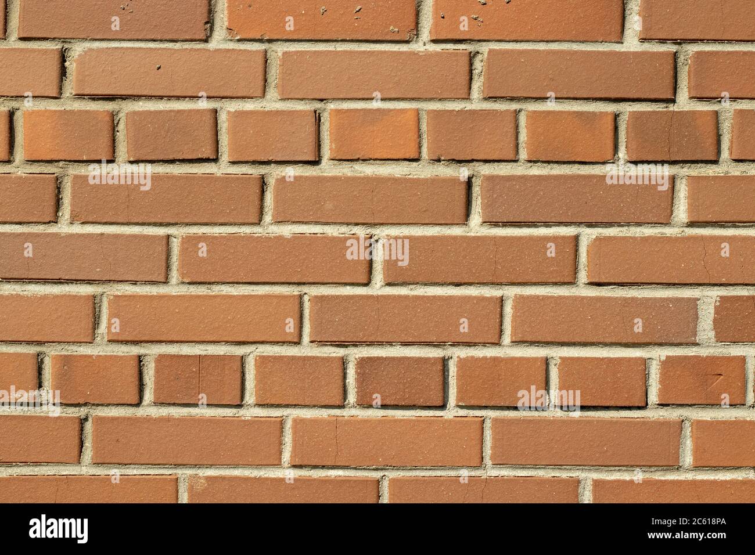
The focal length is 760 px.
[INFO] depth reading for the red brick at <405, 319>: 99.1 centimetres
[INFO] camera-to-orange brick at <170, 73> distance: 98.6 centimetres
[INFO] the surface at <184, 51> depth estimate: 98.6 centimetres
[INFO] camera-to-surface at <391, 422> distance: 100.0 centimetres
